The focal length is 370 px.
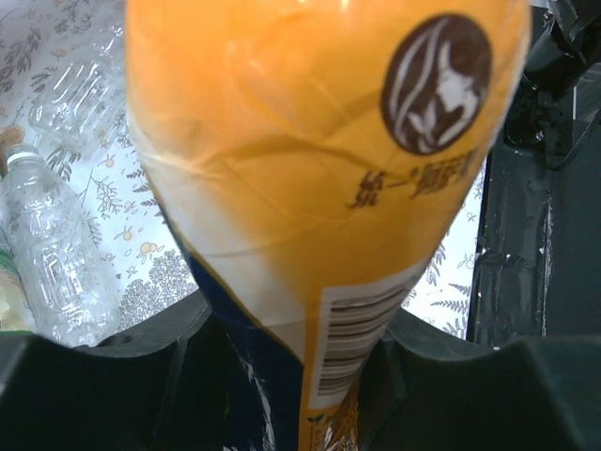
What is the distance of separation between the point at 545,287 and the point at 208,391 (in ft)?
1.25

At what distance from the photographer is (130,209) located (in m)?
0.39

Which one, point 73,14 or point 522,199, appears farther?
point 73,14

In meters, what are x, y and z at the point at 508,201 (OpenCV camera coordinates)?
(0.228, -0.029, 0.386)

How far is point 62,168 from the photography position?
40.0 centimetres

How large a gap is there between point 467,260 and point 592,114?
239 millimetres

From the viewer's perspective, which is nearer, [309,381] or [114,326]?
[309,381]

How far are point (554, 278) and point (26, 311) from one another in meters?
0.48

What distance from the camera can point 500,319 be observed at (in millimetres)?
351

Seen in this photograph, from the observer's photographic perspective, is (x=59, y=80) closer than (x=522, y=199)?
No

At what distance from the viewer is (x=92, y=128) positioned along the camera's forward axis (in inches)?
16.30

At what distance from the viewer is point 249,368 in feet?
0.26

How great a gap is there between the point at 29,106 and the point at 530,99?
1.886 ft

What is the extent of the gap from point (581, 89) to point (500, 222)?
203mm

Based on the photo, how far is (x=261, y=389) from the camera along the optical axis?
0.270 feet

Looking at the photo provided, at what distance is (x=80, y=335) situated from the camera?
319 millimetres

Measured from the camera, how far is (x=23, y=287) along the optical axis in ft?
1.05

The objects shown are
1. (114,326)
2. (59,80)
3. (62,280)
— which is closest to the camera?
(62,280)

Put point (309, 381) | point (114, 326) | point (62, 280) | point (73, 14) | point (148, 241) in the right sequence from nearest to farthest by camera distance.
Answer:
1. point (309, 381)
2. point (62, 280)
3. point (114, 326)
4. point (148, 241)
5. point (73, 14)

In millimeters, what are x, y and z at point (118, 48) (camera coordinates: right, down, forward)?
(-214, -221, 447)

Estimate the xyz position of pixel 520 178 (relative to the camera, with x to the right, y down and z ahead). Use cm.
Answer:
(24.6, -5.5, 39.4)

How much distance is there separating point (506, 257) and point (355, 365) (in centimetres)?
35.5

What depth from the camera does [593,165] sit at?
396 mm
